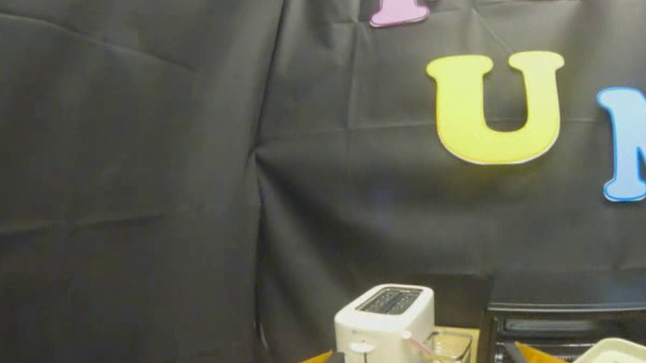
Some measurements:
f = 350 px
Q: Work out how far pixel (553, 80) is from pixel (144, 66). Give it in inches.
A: 38.6 in
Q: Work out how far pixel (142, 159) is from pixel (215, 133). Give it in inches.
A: 8.9 in
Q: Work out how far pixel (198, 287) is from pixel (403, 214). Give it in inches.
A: 21.8 in
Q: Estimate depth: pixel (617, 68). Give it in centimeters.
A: 58.8 cm
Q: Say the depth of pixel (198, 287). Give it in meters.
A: 0.758 m
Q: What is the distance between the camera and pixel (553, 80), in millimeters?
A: 670 mm
